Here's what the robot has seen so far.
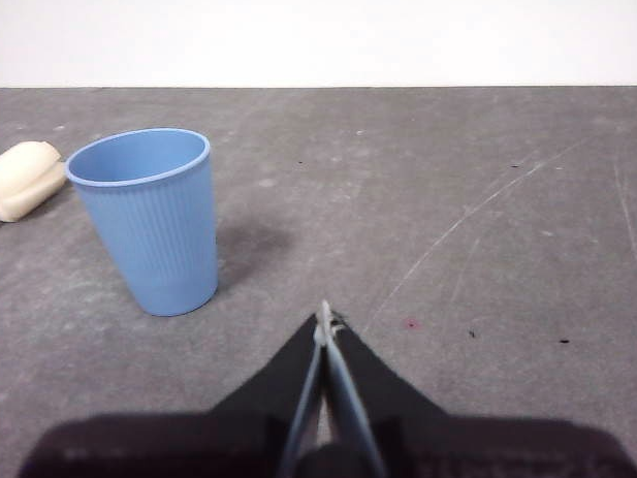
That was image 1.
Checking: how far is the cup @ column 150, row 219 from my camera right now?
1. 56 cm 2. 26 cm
2. 26 cm
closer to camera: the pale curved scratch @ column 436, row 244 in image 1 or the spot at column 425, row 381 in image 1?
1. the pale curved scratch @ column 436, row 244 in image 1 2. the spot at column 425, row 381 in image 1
2. the spot at column 425, row 381 in image 1
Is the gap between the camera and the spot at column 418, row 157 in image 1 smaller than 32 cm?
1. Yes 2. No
2. No
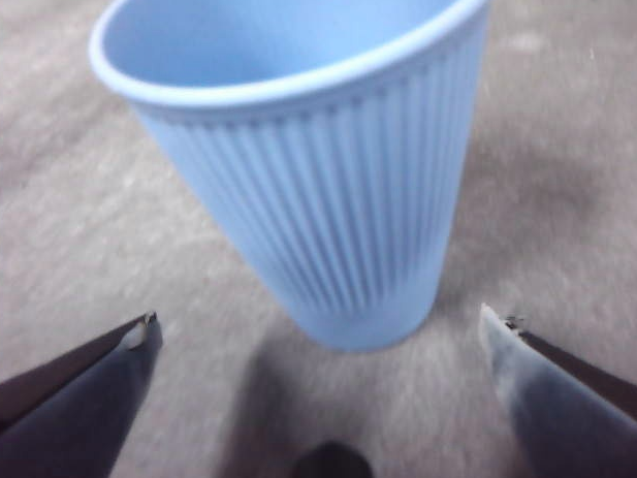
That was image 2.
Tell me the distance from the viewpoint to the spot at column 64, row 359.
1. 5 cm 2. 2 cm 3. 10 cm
3. 10 cm
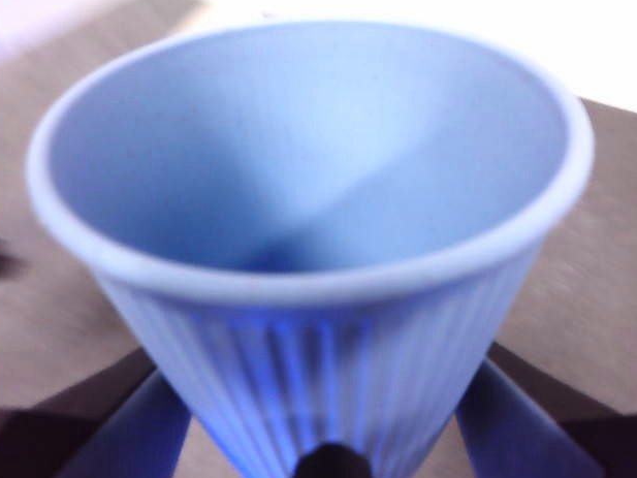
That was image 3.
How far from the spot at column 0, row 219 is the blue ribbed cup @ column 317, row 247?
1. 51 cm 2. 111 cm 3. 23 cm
1. 51 cm
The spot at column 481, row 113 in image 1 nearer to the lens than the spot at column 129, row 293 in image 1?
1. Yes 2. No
2. No
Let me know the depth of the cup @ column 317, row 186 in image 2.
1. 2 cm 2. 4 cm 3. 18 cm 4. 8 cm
4. 8 cm
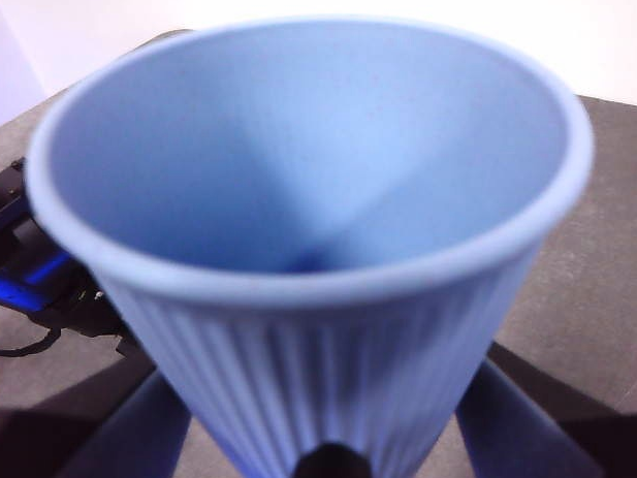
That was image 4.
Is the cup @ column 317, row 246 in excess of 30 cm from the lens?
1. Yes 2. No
2. No
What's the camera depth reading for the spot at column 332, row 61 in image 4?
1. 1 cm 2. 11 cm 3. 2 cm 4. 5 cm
2. 11 cm
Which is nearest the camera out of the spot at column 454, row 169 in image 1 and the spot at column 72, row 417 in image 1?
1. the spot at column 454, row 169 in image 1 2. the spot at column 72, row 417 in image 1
2. the spot at column 72, row 417 in image 1
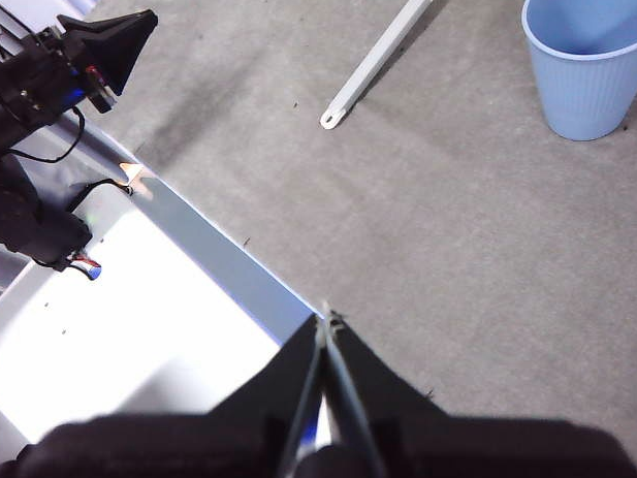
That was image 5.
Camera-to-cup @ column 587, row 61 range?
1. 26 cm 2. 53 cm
1. 26 cm
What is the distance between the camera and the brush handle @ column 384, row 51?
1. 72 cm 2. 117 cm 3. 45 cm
3. 45 cm
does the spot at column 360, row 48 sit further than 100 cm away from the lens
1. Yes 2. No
2. No
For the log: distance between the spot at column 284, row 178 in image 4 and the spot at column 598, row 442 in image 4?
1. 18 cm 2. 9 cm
2. 9 cm
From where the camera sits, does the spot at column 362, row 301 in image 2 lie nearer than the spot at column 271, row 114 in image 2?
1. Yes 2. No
2. No
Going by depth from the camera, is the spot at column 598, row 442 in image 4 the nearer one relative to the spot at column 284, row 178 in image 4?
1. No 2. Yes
2. Yes
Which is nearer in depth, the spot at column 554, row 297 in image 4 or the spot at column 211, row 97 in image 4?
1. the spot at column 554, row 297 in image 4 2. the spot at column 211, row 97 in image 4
2. the spot at column 211, row 97 in image 4
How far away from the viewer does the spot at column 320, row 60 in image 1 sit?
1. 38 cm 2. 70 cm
2. 70 cm
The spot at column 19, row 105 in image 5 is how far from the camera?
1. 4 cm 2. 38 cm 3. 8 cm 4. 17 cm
2. 38 cm
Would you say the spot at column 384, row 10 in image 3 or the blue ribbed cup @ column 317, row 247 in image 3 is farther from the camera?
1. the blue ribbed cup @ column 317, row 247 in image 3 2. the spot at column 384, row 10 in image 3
2. the spot at column 384, row 10 in image 3
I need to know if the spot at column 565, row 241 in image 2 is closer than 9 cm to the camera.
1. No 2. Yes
1. No
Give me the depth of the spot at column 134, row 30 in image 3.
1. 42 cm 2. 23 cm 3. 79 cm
3. 79 cm
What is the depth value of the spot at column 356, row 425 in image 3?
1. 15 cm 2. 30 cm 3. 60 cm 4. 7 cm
4. 7 cm
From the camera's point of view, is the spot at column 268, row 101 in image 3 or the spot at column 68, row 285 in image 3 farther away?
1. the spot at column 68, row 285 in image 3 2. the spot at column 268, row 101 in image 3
1. the spot at column 68, row 285 in image 3
